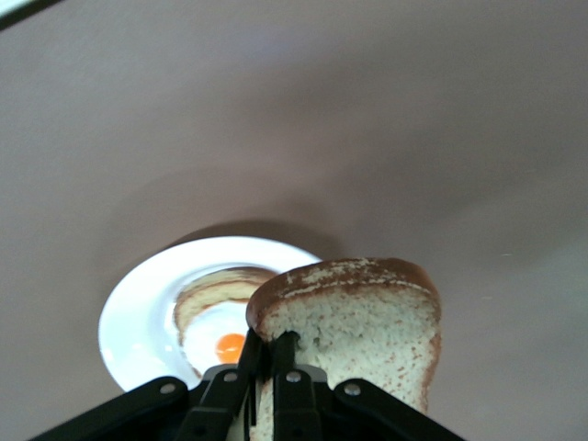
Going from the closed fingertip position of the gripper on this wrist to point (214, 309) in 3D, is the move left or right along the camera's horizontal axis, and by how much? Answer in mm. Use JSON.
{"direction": "left", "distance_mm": 62}

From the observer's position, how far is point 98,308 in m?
0.324

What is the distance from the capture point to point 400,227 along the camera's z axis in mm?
312

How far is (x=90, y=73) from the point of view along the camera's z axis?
0.237m

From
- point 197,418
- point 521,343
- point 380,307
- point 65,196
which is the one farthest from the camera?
point 521,343

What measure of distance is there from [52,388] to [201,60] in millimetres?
359

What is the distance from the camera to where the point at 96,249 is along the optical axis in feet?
0.973

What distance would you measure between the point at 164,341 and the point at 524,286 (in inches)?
14.14

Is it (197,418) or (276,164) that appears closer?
(197,418)

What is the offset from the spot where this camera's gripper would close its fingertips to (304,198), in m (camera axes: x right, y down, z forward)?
(0.018, -0.079, 0.128)

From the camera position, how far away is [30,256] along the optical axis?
295 mm

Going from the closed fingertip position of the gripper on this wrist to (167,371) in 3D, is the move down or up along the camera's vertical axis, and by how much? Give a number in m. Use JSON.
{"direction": "down", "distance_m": 0.088}

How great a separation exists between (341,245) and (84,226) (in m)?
0.215

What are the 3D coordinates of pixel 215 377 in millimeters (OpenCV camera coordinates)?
(-27, 52, 118)

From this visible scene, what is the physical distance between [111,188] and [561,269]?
421mm

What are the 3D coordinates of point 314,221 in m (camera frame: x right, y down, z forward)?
(0.016, 0.000, 0.302)

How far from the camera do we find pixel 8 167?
26.1 cm

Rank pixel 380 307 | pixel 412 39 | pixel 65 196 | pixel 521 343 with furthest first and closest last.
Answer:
pixel 521 343
pixel 65 196
pixel 412 39
pixel 380 307

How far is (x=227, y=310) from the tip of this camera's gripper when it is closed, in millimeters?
163

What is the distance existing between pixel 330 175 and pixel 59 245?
0.231 metres

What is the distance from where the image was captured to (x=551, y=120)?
280 mm

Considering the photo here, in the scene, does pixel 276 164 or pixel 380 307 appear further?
pixel 276 164

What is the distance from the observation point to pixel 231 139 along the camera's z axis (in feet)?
0.870

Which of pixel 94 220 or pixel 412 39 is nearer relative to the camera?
pixel 412 39

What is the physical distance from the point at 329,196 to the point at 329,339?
0.156 metres

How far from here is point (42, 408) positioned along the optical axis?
0.374 metres

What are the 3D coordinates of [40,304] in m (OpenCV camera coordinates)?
(-0.230, 0.074, 0.317)
